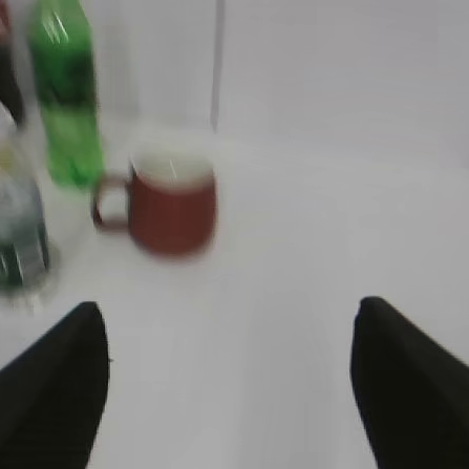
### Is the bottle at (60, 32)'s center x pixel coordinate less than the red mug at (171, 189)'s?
yes

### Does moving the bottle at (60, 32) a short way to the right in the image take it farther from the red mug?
no

